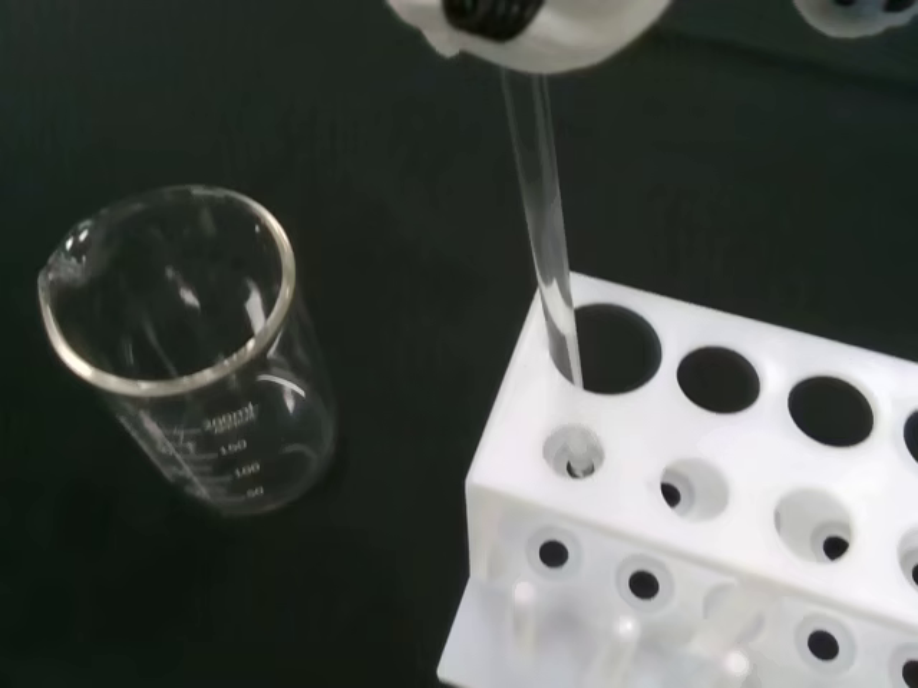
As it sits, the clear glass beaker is 0.10 m tall.
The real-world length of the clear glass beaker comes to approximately 0.11 m.
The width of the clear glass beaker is 0.06 m.
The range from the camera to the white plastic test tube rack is 0.21 m.
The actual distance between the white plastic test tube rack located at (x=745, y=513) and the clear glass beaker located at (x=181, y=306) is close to 0.18 m.
